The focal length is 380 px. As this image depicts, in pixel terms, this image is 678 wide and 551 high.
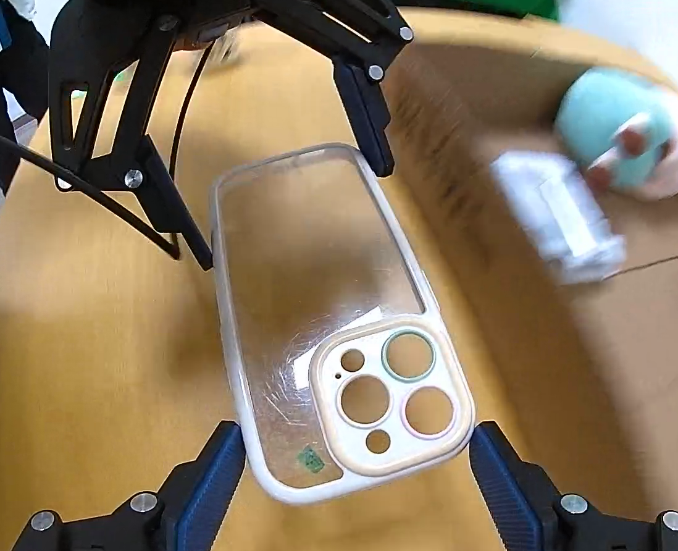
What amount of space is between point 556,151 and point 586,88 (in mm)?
66

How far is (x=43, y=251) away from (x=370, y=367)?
0.30m

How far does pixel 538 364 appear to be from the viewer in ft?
0.52

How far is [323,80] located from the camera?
14.43 inches

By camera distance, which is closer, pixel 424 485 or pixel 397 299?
pixel 397 299

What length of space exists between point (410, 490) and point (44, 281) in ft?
1.00

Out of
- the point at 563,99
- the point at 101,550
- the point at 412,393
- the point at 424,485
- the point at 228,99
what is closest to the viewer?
the point at 101,550

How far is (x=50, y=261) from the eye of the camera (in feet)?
0.82

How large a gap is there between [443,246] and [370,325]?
12.7cm

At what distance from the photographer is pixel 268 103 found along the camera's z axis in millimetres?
344

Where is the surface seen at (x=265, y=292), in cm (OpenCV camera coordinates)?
(-2.7, 0.6, 14.1)

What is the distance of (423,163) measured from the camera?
23.7 cm

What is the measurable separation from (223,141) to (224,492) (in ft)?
0.97

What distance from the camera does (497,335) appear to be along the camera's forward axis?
192 mm

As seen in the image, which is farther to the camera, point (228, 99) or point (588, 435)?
point (228, 99)

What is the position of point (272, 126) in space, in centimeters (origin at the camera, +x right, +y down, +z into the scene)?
(-6.0, -13.4, 32.3)

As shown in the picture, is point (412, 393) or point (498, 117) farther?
point (498, 117)

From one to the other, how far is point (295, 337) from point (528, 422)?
0.13 metres

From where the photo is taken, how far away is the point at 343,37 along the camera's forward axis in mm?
133

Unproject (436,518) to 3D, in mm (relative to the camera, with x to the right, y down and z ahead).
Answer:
(49, 122, 160)

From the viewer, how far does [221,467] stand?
0.09 m

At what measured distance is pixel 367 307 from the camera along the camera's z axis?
13.2cm

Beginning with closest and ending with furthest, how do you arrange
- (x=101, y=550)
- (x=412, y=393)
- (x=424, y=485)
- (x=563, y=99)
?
1. (x=101, y=550)
2. (x=412, y=393)
3. (x=424, y=485)
4. (x=563, y=99)
